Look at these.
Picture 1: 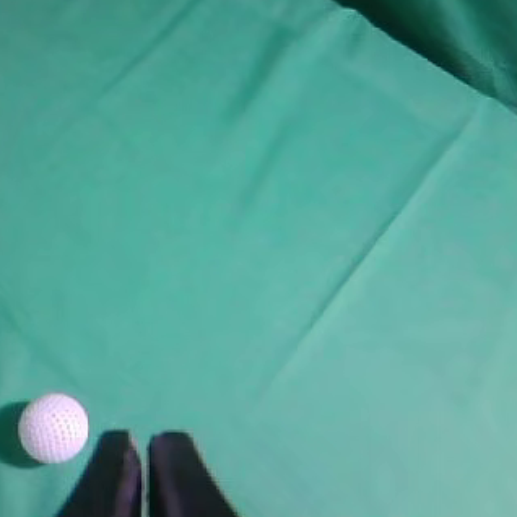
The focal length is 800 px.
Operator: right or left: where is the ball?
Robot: Left.
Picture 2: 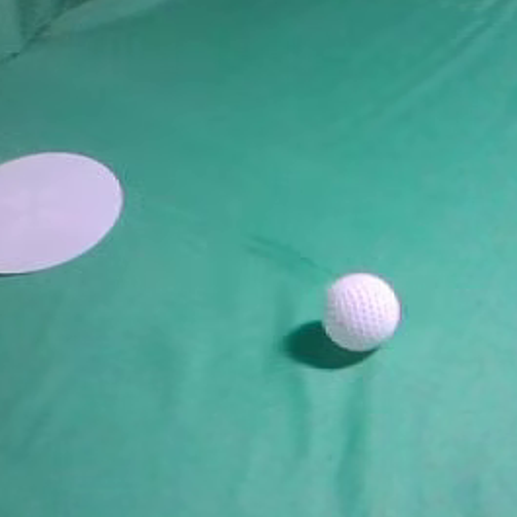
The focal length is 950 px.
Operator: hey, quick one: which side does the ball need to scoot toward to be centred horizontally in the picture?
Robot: Left.
